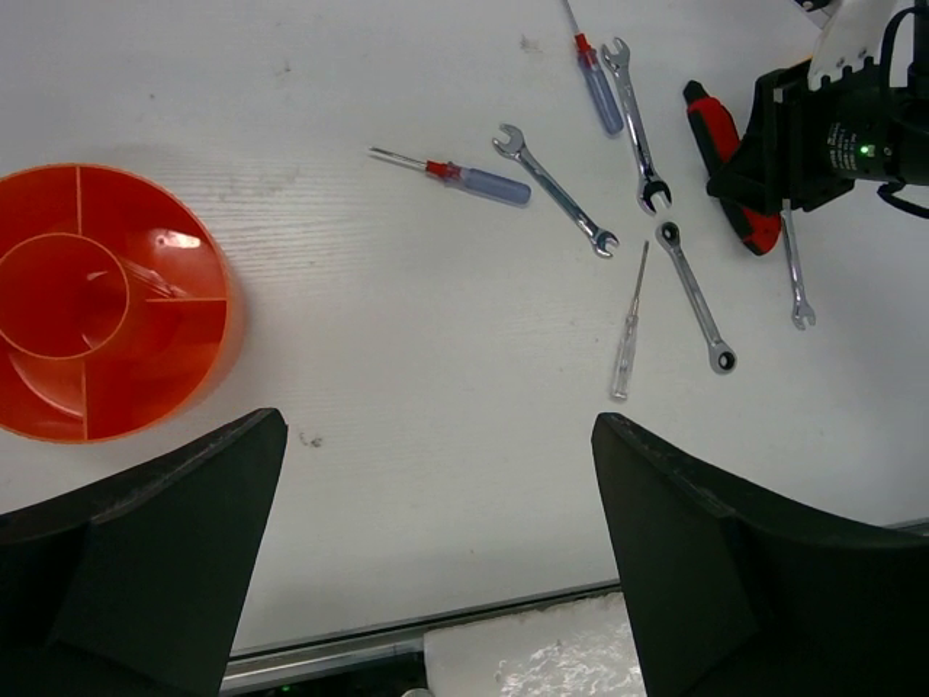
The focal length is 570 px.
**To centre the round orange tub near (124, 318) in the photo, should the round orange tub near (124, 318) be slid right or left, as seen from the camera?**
right

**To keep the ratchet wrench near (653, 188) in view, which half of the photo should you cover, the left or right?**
left

